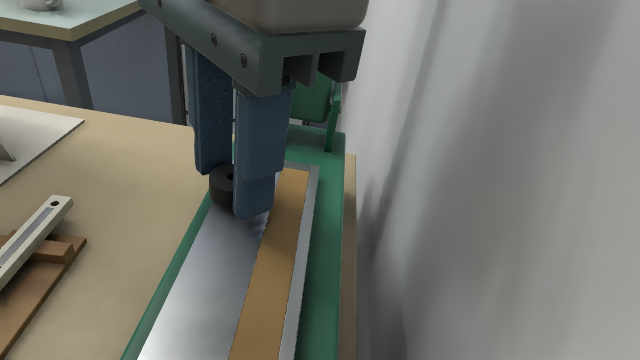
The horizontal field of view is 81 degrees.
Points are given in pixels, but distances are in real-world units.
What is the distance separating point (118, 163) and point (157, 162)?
0.033 meters

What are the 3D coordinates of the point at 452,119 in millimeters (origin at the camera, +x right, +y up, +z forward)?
(69, 31, 194)

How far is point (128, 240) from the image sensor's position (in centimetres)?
27.8

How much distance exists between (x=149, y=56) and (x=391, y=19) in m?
1.303

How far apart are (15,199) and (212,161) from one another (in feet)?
0.626

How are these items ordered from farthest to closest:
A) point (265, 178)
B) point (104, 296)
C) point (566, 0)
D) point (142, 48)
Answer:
point (142, 48), point (104, 296), point (265, 178), point (566, 0)

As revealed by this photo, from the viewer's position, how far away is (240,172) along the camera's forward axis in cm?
17.9

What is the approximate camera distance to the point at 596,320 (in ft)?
0.274

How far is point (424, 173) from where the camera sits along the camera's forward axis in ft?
0.744

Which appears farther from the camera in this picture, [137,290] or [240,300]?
[137,290]

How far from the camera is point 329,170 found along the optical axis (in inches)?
11.03

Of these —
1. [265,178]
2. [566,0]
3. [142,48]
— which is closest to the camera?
[566,0]

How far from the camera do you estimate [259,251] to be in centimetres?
19.3

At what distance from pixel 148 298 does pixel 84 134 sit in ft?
0.722

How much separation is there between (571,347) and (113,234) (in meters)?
0.287

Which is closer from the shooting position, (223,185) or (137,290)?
(223,185)

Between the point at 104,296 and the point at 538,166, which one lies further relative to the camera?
the point at 104,296

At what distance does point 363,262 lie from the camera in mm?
380

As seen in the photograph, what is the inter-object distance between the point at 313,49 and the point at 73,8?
95.9 cm

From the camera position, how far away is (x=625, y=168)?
0.083 m

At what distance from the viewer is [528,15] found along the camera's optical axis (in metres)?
0.135

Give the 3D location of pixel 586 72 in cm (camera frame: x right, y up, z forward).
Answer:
(7.1, 2.9, 10.0)

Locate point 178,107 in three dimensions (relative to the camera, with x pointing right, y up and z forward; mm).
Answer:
(-567, 290, 1503)
